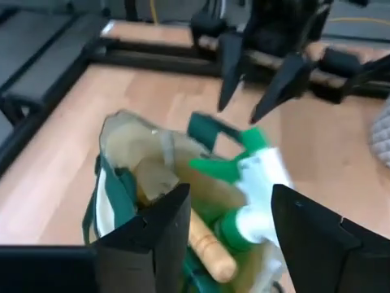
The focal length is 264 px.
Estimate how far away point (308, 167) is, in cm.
37.9
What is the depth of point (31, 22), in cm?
237.8
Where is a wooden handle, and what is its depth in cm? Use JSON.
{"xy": [208, 243], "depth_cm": 17.4}
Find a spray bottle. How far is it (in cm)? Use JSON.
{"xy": [257, 183], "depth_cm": 15.9}
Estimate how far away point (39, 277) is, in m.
0.036
